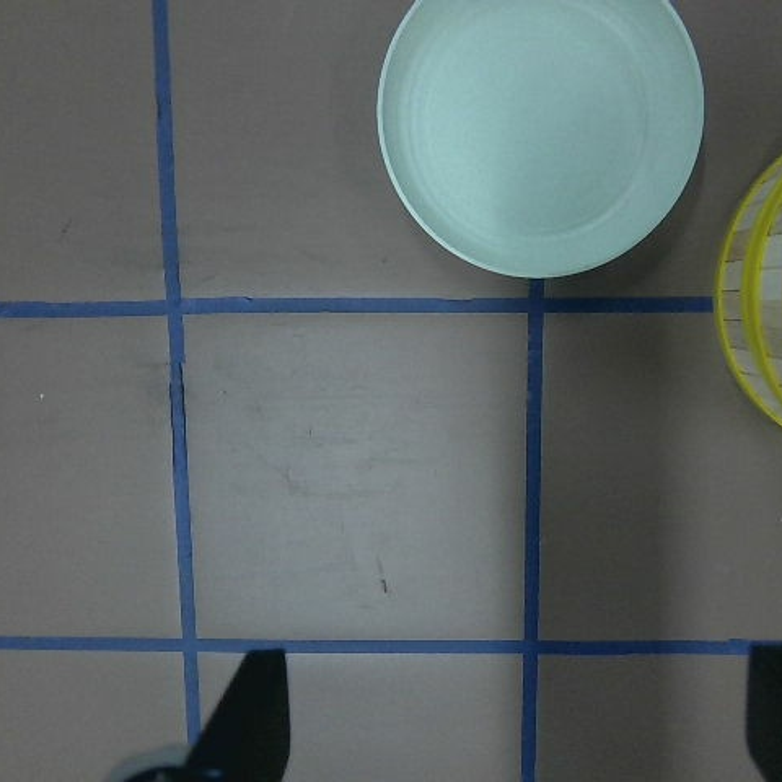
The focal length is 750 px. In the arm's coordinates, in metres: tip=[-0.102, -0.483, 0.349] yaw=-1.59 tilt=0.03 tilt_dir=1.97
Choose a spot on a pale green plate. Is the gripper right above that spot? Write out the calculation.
Pale green plate: pixel (541, 121)
Spot straight below the gripper: (485, 418)
Error right in the image ~ 0.037 m
Error up in the image ~ 0.192 m
Image right, in the arm's axes = (cos(yaw), sin(yaw)) = (cos(-1.59), sin(-1.59)) = (-0.019, -1.000)
Image up, in the arm's axes = (-sin(yaw), cos(yaw)) = (1.000, -0.019)
Move = error right * image right + error up * image up = 0.037 * (-0.019, -1.000) + 0.192 * (1.000, -0.019) = (0.191, -0.041) m
Goal = tip + move = (-0.102, -0.483) + (0.191, -0.041) = (0.089, -0.524) m
Distance to move = sqrt(0.191**2 + (-0.041)**2) = 0.195 m
Lined up (within 0.02 m)? 0.195 >= 0.02, so no
